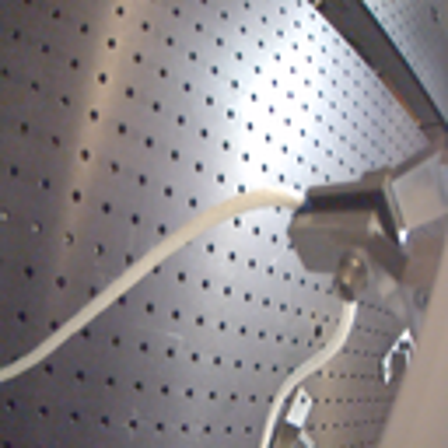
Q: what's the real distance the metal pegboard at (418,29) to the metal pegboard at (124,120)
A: about 21.5 inches
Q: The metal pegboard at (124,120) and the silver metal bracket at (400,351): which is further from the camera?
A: the silver metal bracket
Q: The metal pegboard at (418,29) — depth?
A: about 22.2 inches
